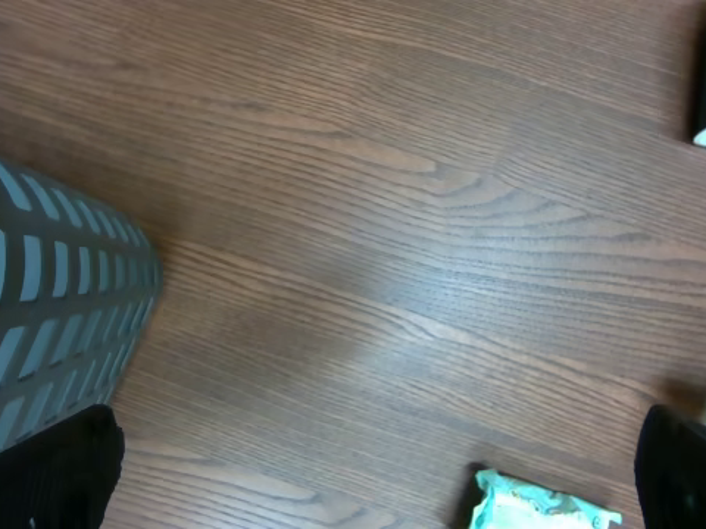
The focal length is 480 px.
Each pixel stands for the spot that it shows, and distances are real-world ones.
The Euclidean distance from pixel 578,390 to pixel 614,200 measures 0.158 m.
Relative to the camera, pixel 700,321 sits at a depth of 0.389 m.
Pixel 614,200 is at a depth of 0.390 m.
